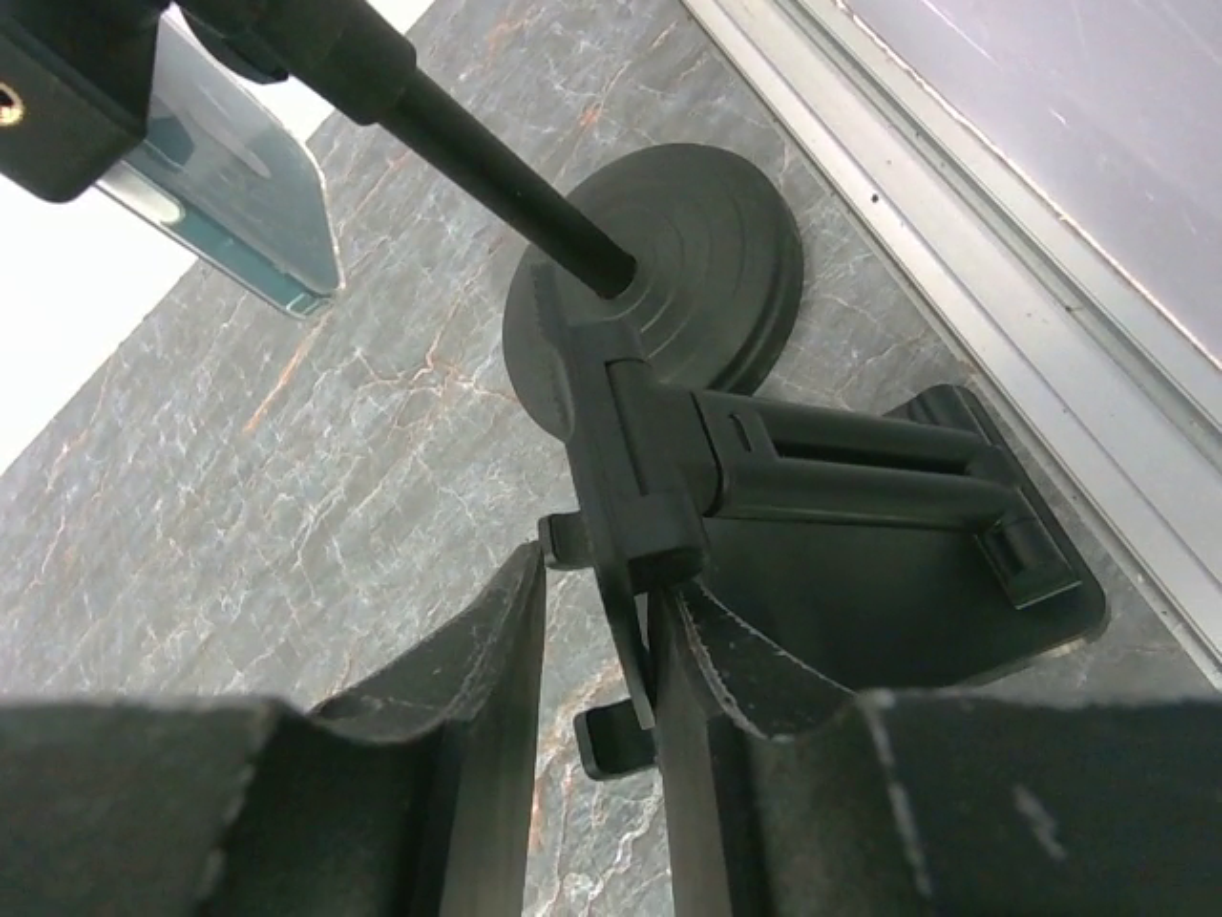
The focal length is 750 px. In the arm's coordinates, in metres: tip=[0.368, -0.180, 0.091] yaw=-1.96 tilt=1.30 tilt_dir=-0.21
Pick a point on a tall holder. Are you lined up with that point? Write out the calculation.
Tall holder: pixel (676, 239)
Spot straight below the gripper: (749, 622)
Offset right in the picture ≈ -0.005 m
Offset up in the picture ≈ 0.118 m
Picture right, in the arm's axes = (cos(yaw), sin(yaw)) = (cos(-1.96), sin(-1.96)) = (-0.379, -0.925)
Picture up, in the arm's axes = (-sin(yaw), cos(yaw)) = (0.925, -0.379)
Move = offset right * picture right + offset up * picture up = -0.005 * (-0.379, -0.925) + 0.118 * (0.925, -0.379) = (0.111, -0.040) m
Goal = tip + move = (0.368, -0.180) + (0.111, -0.040) = (0.479, -0.220) m
Distance to move = sqrt(0.111^2 + (-0.040)^2) = 0.118 m
Lined up (within 0.02 m)? 0.118 >= 0.02, so no
